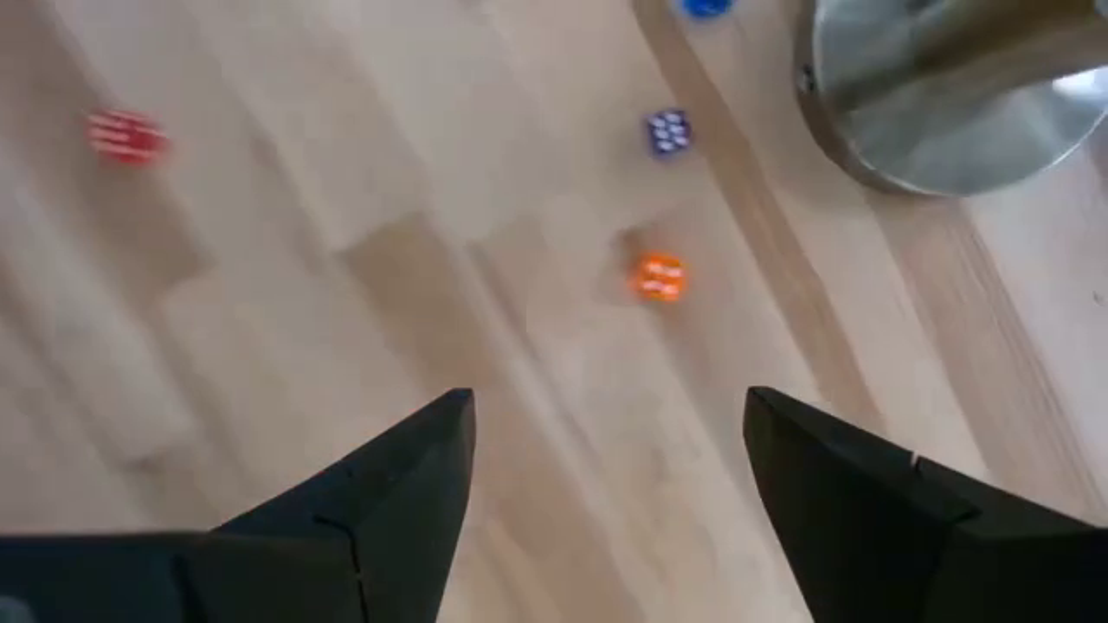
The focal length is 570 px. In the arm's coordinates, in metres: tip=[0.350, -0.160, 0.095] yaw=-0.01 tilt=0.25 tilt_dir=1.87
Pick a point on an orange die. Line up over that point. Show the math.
Orange die: at (658, 277)
Going straight down, the gripper lands at: (615, 327)
Error right in the image: about 0.015 m
Error up in the image: about 0.019 m
Image right, in the arm's axes = (cos(yaw), sin(yaw)) = (cos(-0.01), sin(-0.01)) = (1.000, -0.010)
Image up, in the arm's axes = (-sin(yaw), cos(yaw)) = (0.010, 1.000)
Move = error right * image right + error up * image up = 0.015 * (1.000, -0.010) + 0.019 * (0.010, 1.000) = (0.015, 0.019) m
Target = tip + move = (0.350, -0.160) + (0.015, 0.019) = (0.365, -0.141) m
Distance to move = sqrt(0.015^2 + 0.019^2) = 0.024 m
Lined up to begin with (within 0.02 m)? 0.024 >= 0.02, so no
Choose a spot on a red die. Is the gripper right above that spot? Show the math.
Red die: at (125, 135)
Going straight down, the gripper lands at: (615, 327)
Error right in the image: about -0.174 m
Error up in the image: about 0.069 m
Image right, in the arm's axes = (cos(yaw), sin(yaw)) = (cos(-0.01), sin(-0.01)) = (1.000, -0.010)
Image up, in the arm's axes = (-sin(yaw), cos(yaw)) = (0.010, 1.000)
Move = error right * image right + error up * image up = -0.174 * (1.000, -0.010) + 0.069 * (0.010, 1.000) = (-0.173, 0.071) m
Target = tip + move = (0.350, -0.160) + (-0.173, 0.071) = (0.177, -0.089) m
Distance to move = sqrt((-0.173)^2 + 0.071^2) = 0.187 m
Lined up (within 0.02 m)? 0.187 >= 0.02, so no
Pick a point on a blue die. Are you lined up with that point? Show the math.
Blue die: at (669, 130)
Going straight down, the gripper lands at: (615, 327)
Error right in the image: about 0.017 m
Error up in the image: about 0.070 m
Image right, in the arm's axes = (cos(yaw), sin(yaw)) = (cos(-0.01), sin(-0.01)) = (1.000, -0.010)
Image up, in the arm's axes = (-sin(yaw), cos(yaw)) = (0.010, 1.000)
Move = error right * image right + error up * image up = 0.017 * (1.000, -0.010) + 0.070 * (0.010, 1.000) = (0.018, 0.070) m
Target = tip + move = (0.350, -0.160) + (0.018, 0.070) = (0.368, -0.090) m
Distance to move = sqrt(0.018^2 + 0.070^2) = 0.072 m
Lined up (within 0.02 m)? 0.072 >= 0.02, so no
